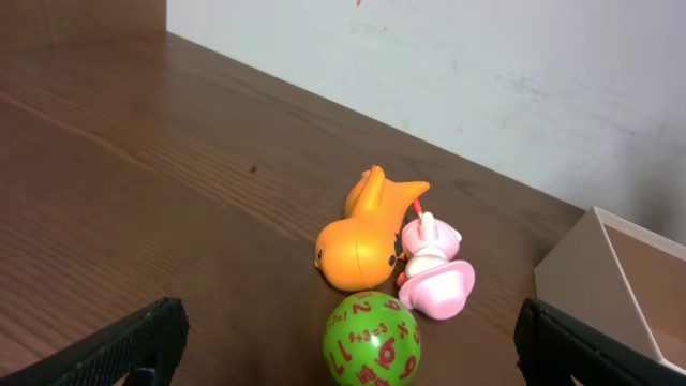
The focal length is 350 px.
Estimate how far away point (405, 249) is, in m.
0.335
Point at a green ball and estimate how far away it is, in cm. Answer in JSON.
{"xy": [372, 347], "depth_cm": 21.1}
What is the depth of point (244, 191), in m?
0.375
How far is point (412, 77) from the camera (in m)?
0.569
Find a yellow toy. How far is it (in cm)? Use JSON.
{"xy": [358, 251], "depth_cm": 27.5}
